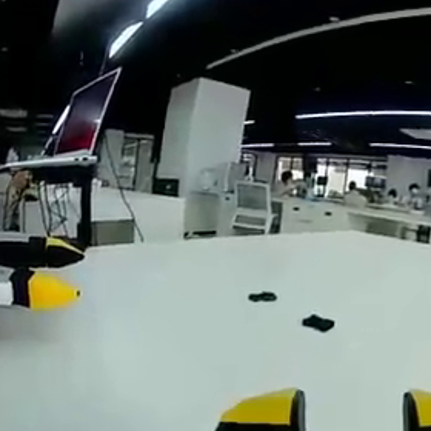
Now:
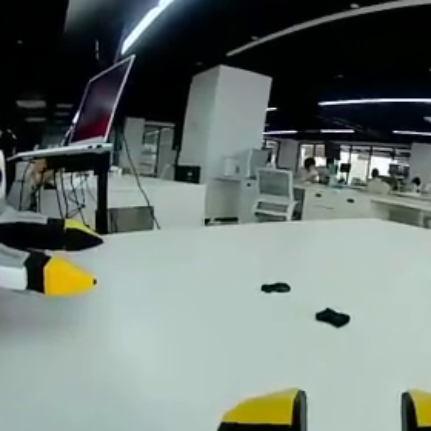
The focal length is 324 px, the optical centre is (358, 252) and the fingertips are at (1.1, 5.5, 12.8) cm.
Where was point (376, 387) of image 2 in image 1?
[368, 388]
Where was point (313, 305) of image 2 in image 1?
[299, 312]
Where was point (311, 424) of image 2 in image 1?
[308, 424]
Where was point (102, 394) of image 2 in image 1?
[97, 401]
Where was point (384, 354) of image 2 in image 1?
[372, 357]
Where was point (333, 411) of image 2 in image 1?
[326, 408]
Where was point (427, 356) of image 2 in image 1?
[414, 358]
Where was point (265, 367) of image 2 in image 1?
[253, 371]
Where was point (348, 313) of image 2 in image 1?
[332, 319]
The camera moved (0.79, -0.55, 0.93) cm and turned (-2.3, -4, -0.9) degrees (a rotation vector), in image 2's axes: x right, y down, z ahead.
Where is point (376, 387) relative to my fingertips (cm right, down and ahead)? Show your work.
In image 1: (368, 388)
Lens distortion: large, but it has little effect on this depth
Without the rotation = (368, 388) rotated by (2.3, 4, 0.9) degrees = (388, 374)
Disparity in y = 374 - 387 = -13 px
Pixels from centre = 374 - 252 = 122 px
Depth = (focal length * move down - pixels from centre * move ahead) / disparity = (324 * (-0.55) - 122 * 0.93) / (-13) = (-178.2 - 113.46) / (-13) = -291.66 / (-13) = 22.4 cm
Right of the camera ~ 1.3 cm
Down from the camera ~ 10.0 cm
From the fingertips = (right, down, depth) - fingertips = (1.3, 10.0, 22.4) - (1.1, 5.5, 12.8) = (0.2, 4.5, 9.6) cm
Is that point where the fingertips would close? no
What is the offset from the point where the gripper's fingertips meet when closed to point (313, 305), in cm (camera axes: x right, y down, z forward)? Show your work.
In image 1: (299, 312)
Lens distortion: small
Without the rotation = (299, 312) rotated by (2.3, 4, 0.9) degrees = (322, 297)
Disparity in x = 322 - 313 = 9 px, too small to triangulate
Depth ~ 34.7 cm
Right of the camera ~ -5.0 cm
Down from the camera ~ 5.8 cm
From the fingertips = (right, down, depth) - fingertips = (-5.0, 5.8, 34.7) - (1.1, 5.5, 12.8) = (-6.1, 0.3, 21.9) cm
Is that point where the fingertips would close? no
